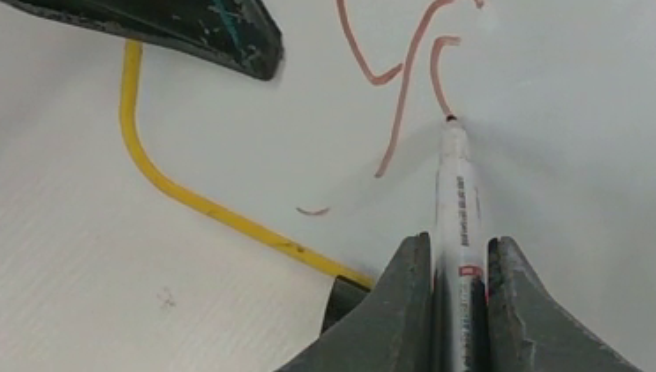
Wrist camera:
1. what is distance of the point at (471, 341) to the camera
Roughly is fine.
About 11 cm.
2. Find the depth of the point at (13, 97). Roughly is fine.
About 34 cm.
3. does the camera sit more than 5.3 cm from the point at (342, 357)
Yep.
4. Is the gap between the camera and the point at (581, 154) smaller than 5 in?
Nope.
